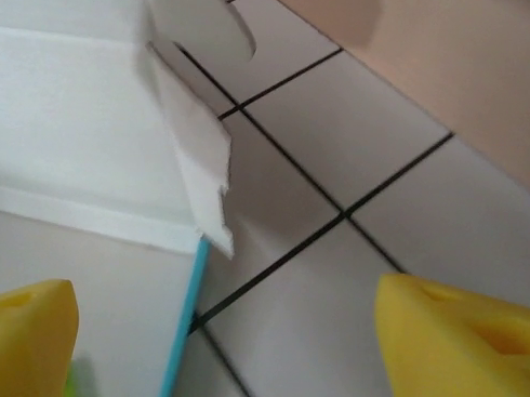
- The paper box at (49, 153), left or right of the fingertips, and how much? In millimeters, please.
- From here, 69 mm left.
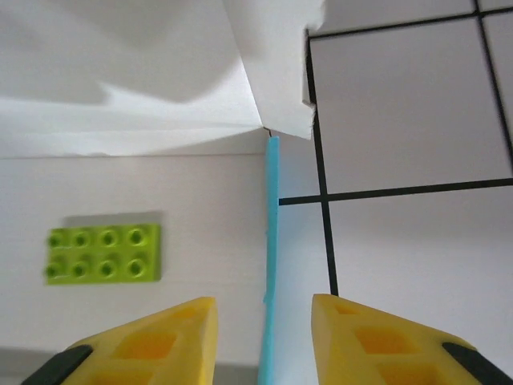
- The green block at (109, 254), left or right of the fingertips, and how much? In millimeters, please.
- From here, 84 mm left.
